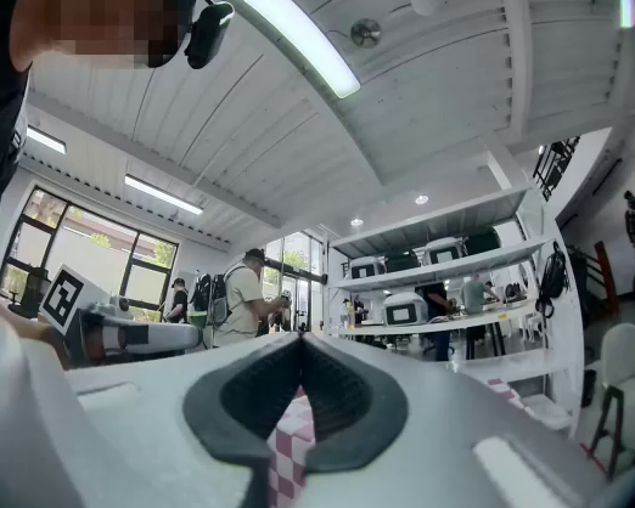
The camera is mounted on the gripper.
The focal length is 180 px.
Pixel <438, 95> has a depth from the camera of 1.3 m.
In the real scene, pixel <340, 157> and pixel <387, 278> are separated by 1.6 m, point to point.
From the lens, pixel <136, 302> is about 2.9 m away.
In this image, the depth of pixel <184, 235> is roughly 3.6 m.
